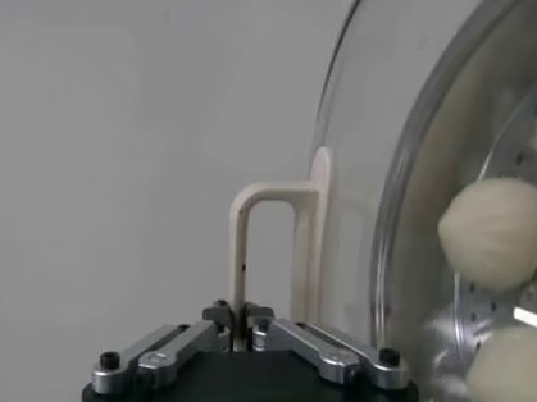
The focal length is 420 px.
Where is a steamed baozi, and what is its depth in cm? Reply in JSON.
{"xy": [496, 225], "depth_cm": 26.9}
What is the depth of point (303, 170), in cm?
53.0
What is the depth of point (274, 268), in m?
0.55
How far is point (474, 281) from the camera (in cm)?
29.2
